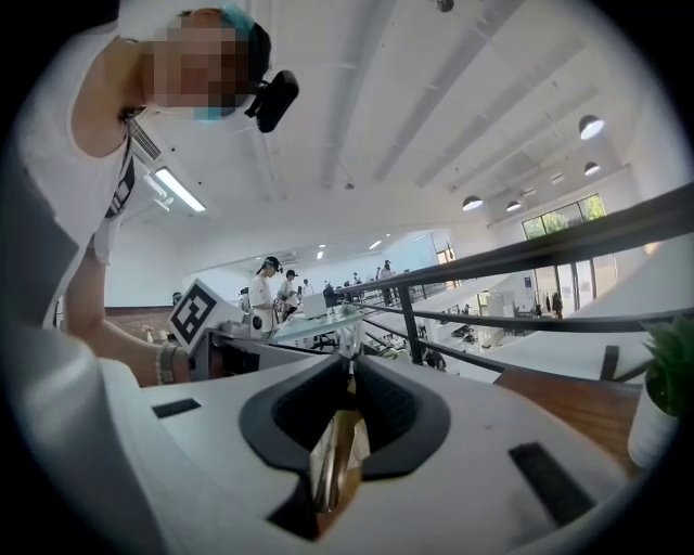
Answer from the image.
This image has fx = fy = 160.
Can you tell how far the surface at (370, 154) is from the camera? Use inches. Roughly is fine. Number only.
124
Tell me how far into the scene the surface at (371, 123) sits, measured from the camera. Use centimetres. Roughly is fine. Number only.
232
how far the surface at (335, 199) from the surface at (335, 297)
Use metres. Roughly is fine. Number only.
2.53
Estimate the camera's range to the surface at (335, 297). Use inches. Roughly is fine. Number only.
123
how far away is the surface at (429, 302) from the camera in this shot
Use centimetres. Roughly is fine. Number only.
416
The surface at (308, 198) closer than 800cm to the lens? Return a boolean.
True
